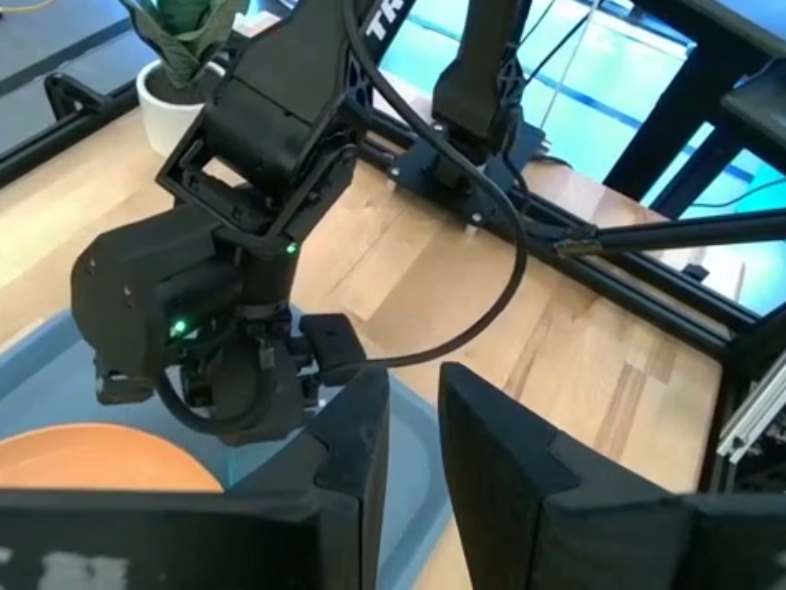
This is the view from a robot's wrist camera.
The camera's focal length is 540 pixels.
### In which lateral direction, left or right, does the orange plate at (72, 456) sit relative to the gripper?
left

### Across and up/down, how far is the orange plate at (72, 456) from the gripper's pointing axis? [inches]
left by 8.7 inches, down by 7.4 inches

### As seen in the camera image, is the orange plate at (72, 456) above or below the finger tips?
below

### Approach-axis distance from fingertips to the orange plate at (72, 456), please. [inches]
9.1 inches

